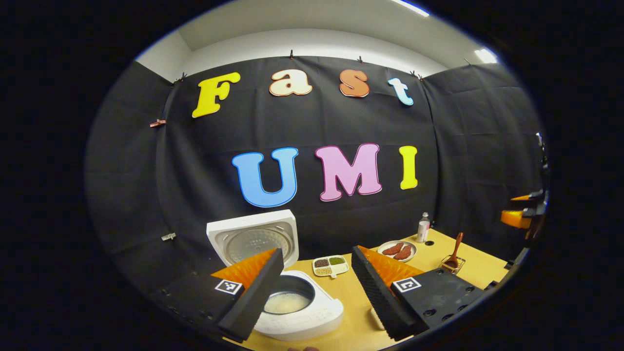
Tell me the distance between the camera and pixel column 270, row 206. Answer in centimeters.
=> 74.2
Where along the depth axis is pixel column 291, row 175, counting from the camera (centimeters)?
=> 74.8
Less than 30 centimeters between the lens and pixel column 255, row 107? (yes/no)
=> No
For this image, determine the depth of pixel column 239, row 208. Answer in centimeters.
=> 71.3
Could you estimate how far pixel column 248, row 102 is from the camera (centimeters)?
=> 68.9
Give me the direct distance from pixel column 270, row 206 to pixel column 291, row 175. Answer in centimeters.
=> 20.5
Could you work out the distance between pixel column 248, row 102 and pixel column 303, row 158 (centimeters)?
=> 46.5
Give me the range from the camera to pixel column 197, row 93. Answer in centimeters.
=> 61.6
